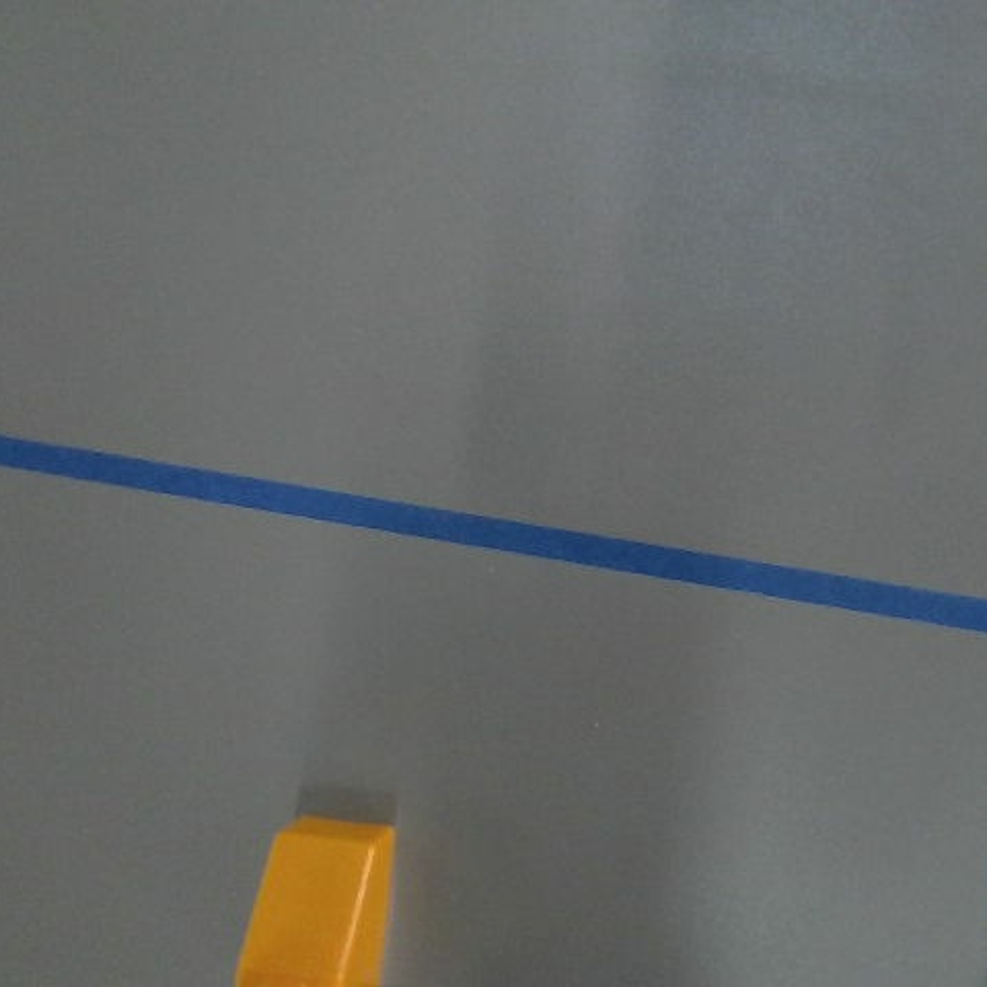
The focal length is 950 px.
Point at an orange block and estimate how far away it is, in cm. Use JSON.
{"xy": [315, 934], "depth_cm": 27.2}
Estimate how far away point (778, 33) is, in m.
0.302
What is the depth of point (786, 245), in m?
0.300
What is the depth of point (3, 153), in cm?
32.0
